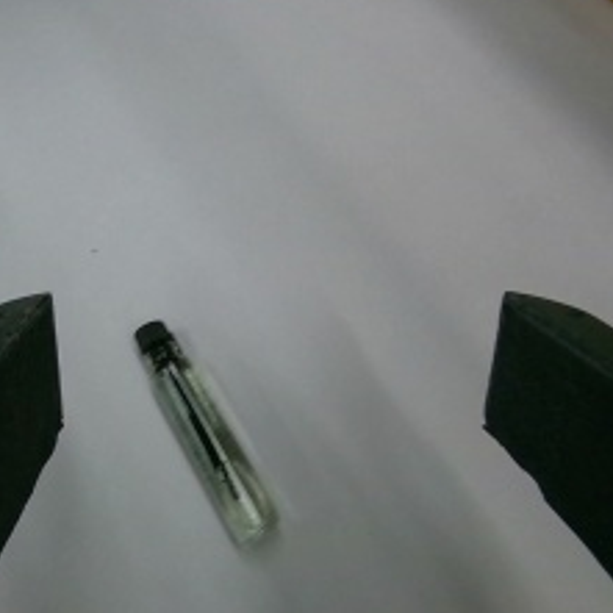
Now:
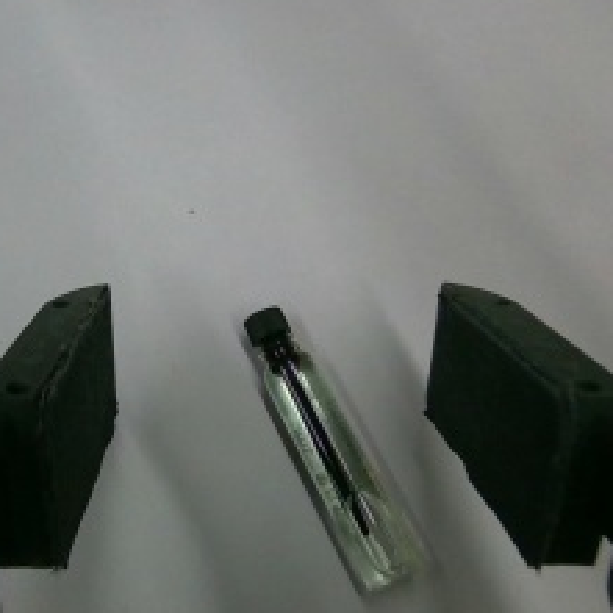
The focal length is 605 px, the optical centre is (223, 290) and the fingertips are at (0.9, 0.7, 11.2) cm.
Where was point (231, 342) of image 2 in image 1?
[128, 352]
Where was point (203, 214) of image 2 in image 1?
[105, 253]
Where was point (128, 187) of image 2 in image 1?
[38, 231]
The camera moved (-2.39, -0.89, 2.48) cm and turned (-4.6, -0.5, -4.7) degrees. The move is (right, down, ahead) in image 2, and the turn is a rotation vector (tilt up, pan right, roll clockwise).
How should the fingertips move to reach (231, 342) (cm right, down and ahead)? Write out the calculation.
Match in image 1: (128, 352)
Lens distortion: small
With the camera's turn undone = (128, 352) rotated by (4.6, 0.5, 4.7) degrees = (131, 296)
Parallax in x = 131 - 231 = -100 px
Pixels from centre = 131 - 223 = -92 px
Depth = (focal length * move right - pixels from centre * move ahead) / parallax = (605 * (-2.39) - (-92) * 2.48) / (-100) = (-1445.95 - (-228.16)) / (-100) = -1217.79 / (-100) = 12.2 cm
Right of the camera = (x - centre x) * depth / focal length = (231 - 223) * 12.2 / 605 = 0.2 cm
Down from the camera = (y - centre y) * depth / focal length = (342 - 290) * 12.2 / 605 = 1.0 cm
From the fingertips = (right, down, depth) - fingertips = (0.2, 1.0, 12.2) - (0.9, 0.7, 11.2) = (-0.7, 0.3, 1.0) cm
Between the fingers? maybe
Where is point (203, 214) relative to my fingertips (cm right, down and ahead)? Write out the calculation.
Match in image 1: (105, 253)
Lens distortion: small
With the camera's turn undone = (105, 253) rotated by (4.6, 0.5, 4.7) degrees = (115, 195)
Parallax in x = 115 - 203 = -88 px
Pixels from centre = 115 - 223 = -108 px
Depth = (focal length * move right - pixels from centre * move ahead) / parallax = (605 * (-2.39) - (-108) * 2.48) / (-88) = (-1445.95 - (-267.84)) / (-88) = -1178.11 / (-88) = 13.4 cm
Right of the camera = (x - centre x) * depth / focal length = (203 - 223) * 13.4 / 605 = -0.4 cm
Down from the camera = (y - centre y) * depth / focal length = (214 - 290) * 13.4 / 605 = -1.7 cm
From the fingertips = (right, down, depth) - fingertips = (-0.4, -1.7, 13.4) - (0.9, 0.7, 11.2) = (-1.3, -2.4, 2.2) cm
Between the fingers? no
